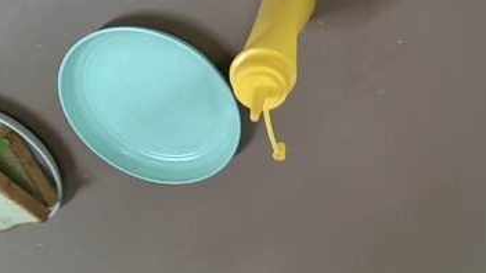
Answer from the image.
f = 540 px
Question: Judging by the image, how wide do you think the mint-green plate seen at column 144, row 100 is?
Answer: About 19.7 centimetres.

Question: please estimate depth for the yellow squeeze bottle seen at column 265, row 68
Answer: About 35.5 centimetres.

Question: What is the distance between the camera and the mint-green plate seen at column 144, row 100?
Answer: About 58.1 centimetres.

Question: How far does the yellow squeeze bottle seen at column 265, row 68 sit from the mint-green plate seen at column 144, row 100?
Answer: About 26.6 centimetres.

